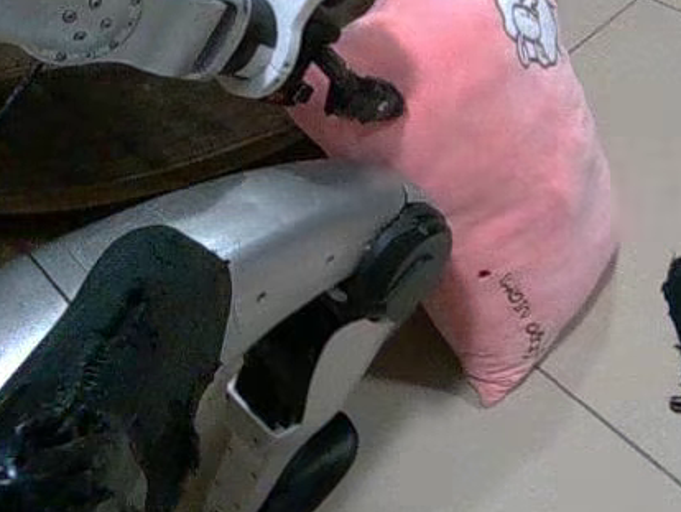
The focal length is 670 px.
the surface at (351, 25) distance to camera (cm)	43
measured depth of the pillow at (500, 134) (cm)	46
